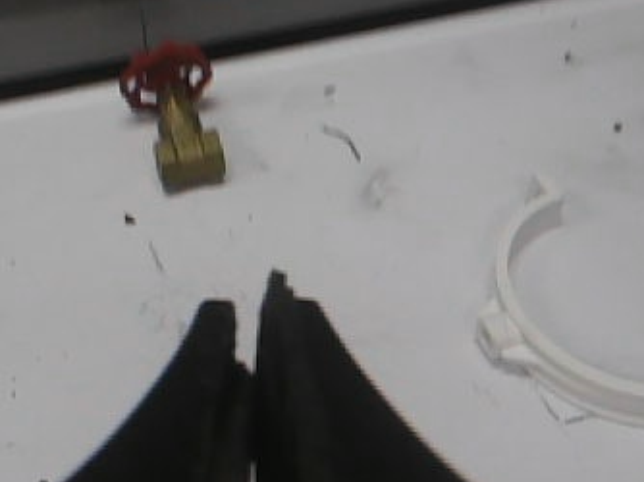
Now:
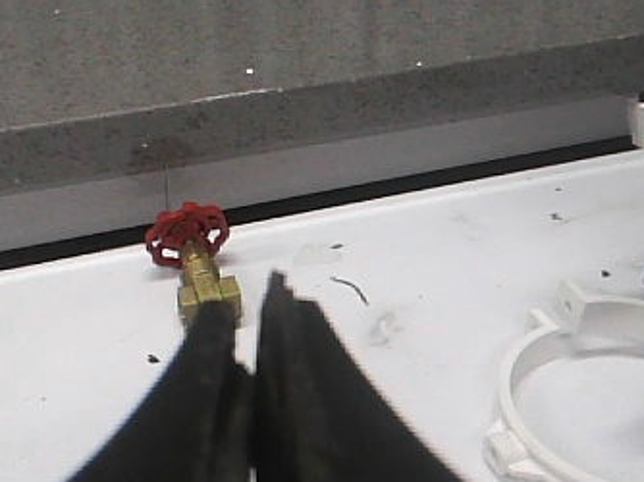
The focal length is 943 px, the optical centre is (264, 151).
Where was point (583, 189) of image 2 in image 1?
[602, 22]
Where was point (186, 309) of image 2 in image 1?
[165, 168]
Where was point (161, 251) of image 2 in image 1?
[137, 96]
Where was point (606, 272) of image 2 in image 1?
[618, 126]
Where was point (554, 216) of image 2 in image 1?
[567, 59]
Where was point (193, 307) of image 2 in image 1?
[172, 167]
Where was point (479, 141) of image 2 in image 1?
out of view
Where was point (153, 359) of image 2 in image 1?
[129, 220]
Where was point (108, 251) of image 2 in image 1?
[80, 88]
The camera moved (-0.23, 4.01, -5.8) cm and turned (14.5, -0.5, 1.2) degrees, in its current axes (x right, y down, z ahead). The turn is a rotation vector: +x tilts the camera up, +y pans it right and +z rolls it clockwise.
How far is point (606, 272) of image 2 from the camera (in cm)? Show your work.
Same point in image 1: (618, 126)
Lens distortion: small
With the camera's turn undone = (618, 126) rotated by (-14.5, 0.5, -1.2) degrees = (638, 361)
Shift in y = 361 - 272 = 89 px
Pixels from centre = 361 - 151 = 210 px
Depth = (focal length * move down - pixels from centre * move ahead) / shift = (943 * 4.01 - 210 * (-5.8)) / 89 = (3781.43 - (-1218)) / 89 = 4999.43 / 89 = 56.2 cm
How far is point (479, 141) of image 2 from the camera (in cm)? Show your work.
Same point in image 1: out of view, so can't triangulate
Estimated depth: about 66.0 cm
